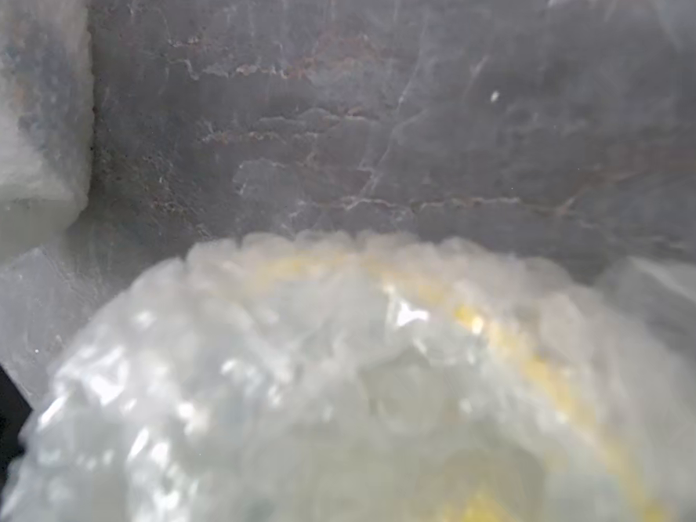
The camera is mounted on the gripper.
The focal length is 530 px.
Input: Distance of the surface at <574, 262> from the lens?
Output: 4.6 inches
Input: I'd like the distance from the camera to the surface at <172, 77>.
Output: 9.1 inches
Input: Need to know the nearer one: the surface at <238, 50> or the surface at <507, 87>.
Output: The surface at <507, 87>
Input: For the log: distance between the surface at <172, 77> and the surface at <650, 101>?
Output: 7.4 inches
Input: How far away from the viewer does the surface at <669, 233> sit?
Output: 4.1 inches
